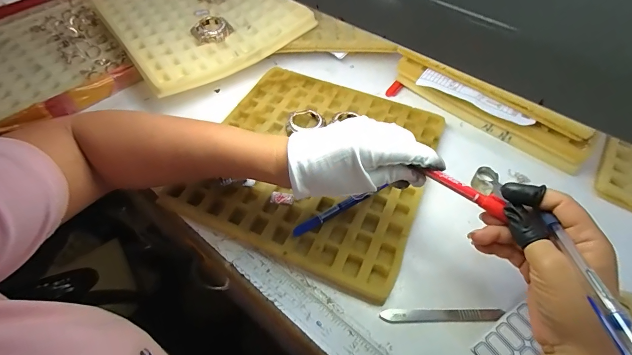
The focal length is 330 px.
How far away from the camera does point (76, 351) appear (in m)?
0.21

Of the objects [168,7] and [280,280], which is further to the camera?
[168,7]

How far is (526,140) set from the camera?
0.42 metres

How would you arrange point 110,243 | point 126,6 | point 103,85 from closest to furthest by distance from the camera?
point 103,85 < point 126,6 < point 110,243

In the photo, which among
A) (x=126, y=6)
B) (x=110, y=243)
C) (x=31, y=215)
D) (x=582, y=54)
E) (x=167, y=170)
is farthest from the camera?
(x=110, y=243)

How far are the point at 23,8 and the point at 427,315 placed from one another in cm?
74.3

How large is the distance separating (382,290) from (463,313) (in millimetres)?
76

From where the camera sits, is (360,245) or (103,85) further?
(103,85)

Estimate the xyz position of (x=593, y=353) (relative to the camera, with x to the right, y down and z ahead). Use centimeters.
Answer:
(17.3, 10.9, 20.7)

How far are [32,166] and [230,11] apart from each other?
37.1 centimetres

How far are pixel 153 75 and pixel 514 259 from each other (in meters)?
0.45

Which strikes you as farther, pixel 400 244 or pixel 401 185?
pixel 400 244

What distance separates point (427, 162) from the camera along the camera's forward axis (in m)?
0.27

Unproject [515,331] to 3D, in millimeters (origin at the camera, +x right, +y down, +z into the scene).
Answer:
(174, 134, 290)

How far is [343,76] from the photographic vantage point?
534mm

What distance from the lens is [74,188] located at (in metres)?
0.30

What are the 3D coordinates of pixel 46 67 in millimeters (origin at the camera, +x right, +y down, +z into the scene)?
(-372, -153, 460)

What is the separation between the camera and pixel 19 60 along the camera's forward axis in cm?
46.6

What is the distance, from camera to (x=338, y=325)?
0.981 ft

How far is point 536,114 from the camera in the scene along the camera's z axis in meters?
0.39

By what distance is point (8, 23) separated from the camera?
20.21 inches

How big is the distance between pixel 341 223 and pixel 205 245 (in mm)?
144

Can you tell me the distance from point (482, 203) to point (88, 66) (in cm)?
52.9
